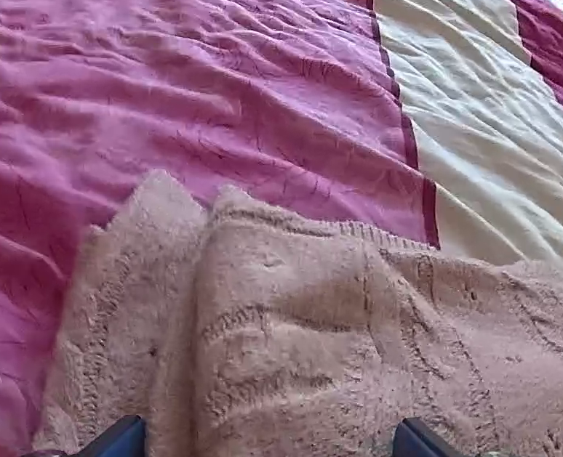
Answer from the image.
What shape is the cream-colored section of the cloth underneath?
A long, wide stripe

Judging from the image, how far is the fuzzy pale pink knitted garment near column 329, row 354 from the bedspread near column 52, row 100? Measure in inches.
8.6 in

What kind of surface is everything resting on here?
A wrinkled, colorful bedspread

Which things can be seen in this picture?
A fuzzy pale pink knitted item, a pink, cream and dark red bedspread, and the dark tips of a gripper.

